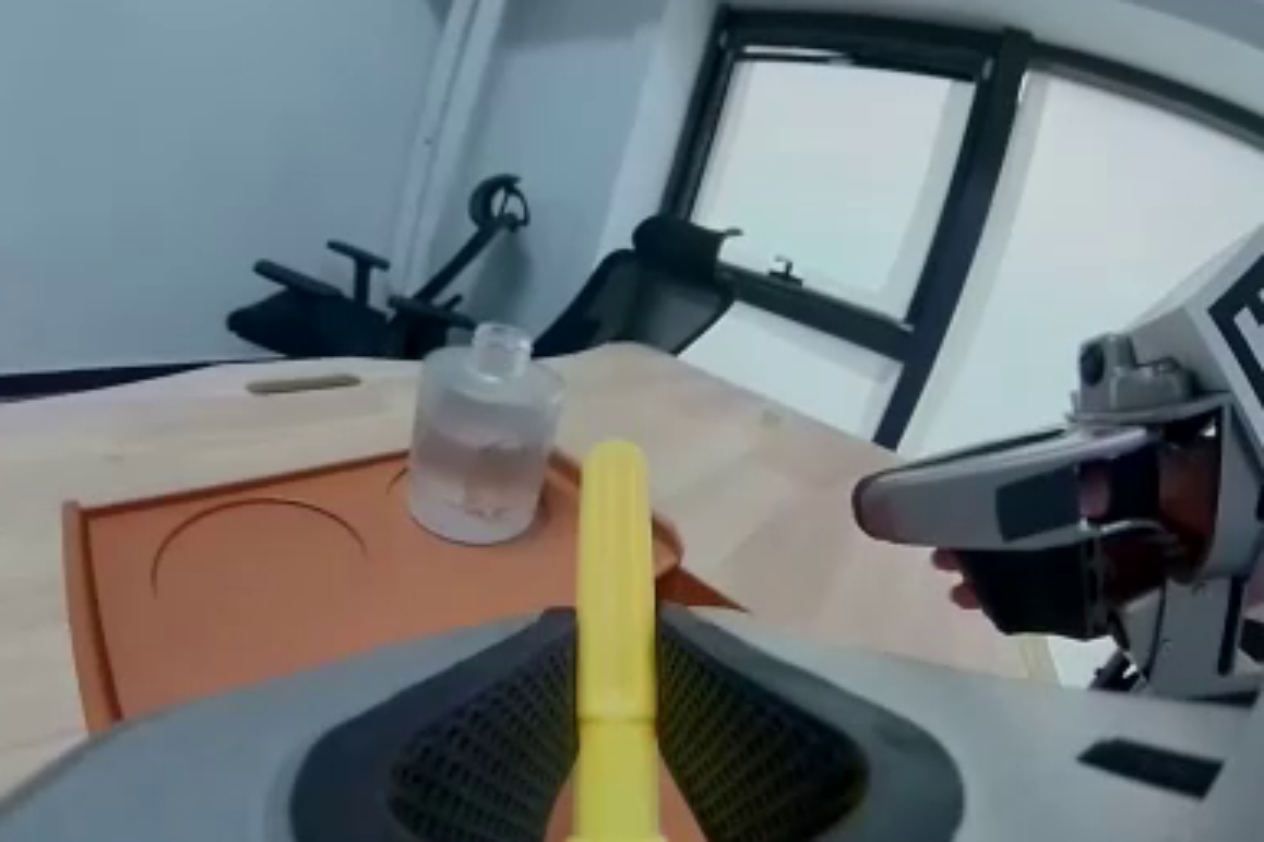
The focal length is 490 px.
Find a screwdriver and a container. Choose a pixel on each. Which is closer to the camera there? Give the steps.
Screwdriver: at (607, 643), depth ≈ 10.0 cm
Container: at (476, 447), depth ≈ 19.6 cm
Comparison: 10.0 < 19.6
Closer to the camera: screwdriver
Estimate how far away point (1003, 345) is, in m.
1.05
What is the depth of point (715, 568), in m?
0.36
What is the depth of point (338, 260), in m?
1.86
